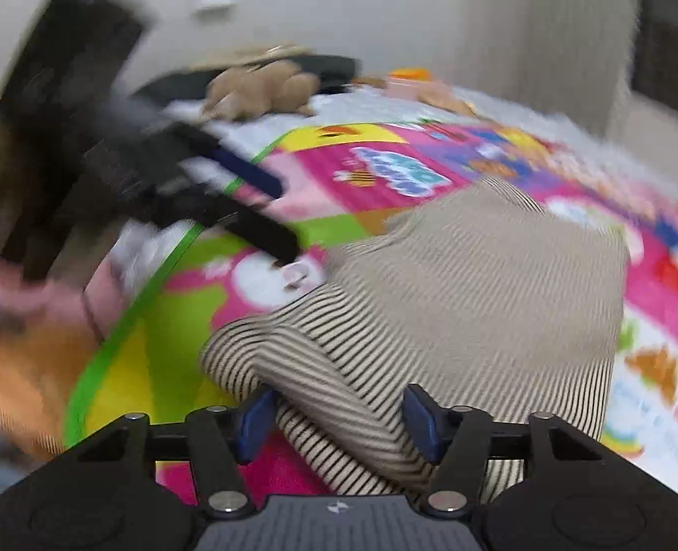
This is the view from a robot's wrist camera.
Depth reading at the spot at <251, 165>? That's 24.4 cm.
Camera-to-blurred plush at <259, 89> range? Around 65.8 cm.
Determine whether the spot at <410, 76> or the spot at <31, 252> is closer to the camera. It's the spot at <31, 252>.
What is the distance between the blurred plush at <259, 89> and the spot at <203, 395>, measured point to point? Roughly 64.1 cm in a straight line.
